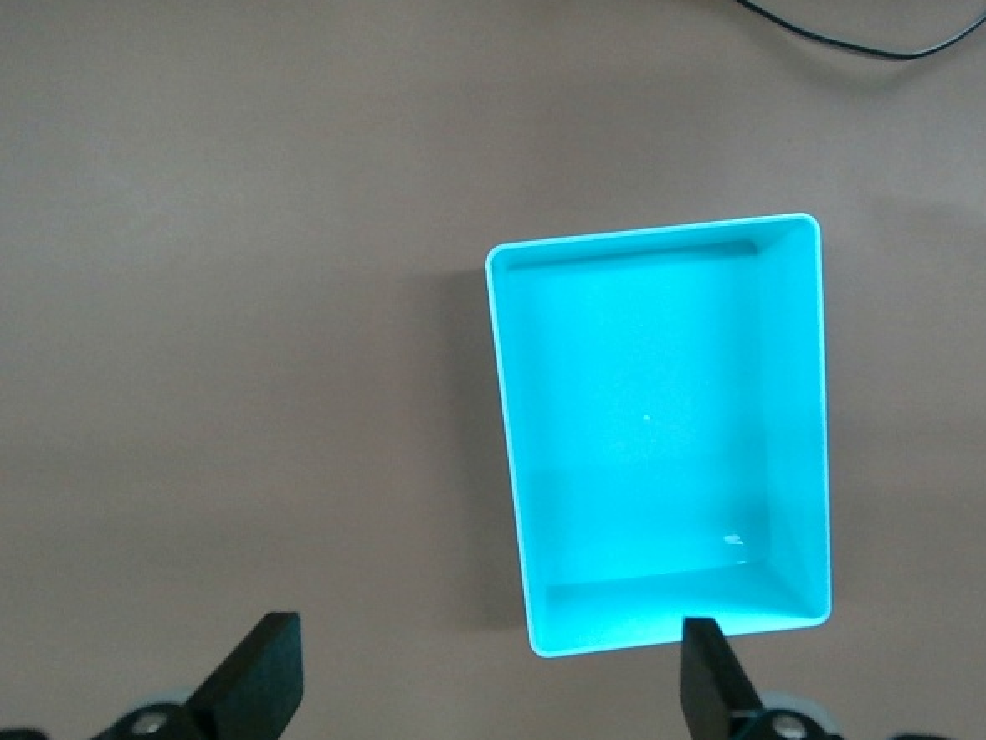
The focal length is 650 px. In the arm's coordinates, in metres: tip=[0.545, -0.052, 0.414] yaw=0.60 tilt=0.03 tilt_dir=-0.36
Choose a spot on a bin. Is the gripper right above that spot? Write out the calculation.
Bin: at (662, 432)
Spot straight below the gripper: (513, 410)
Gap right in the picture ≈ 0.133 m
Gap up in the picture ≈ -0.038 m
Picture right, in the arm's axes = (cos(yaw), sin(yaw)) = (cos(0.60), sin(0.60)) = (0.825, 0.565)
Picture up, in the arm's axes = (-sin(yaw), cos(yaw)) = (-0.565, 0.825)
Move = gap right · picture right + gap up · picture up = 0.133 · (0.825, 0.565) + (-0.038) · (-0.565, 0.825) = (0.131, 0.044) m
Target = tip + move = (0.545, -0.052) + (0.131, 0.044) = (0.676, -0.008) m
Distance to move = √(0.131² + 0.044²) = 0.138 m
Lined up (within 0.02 m)? 0.138 ≥ 0.02, so no
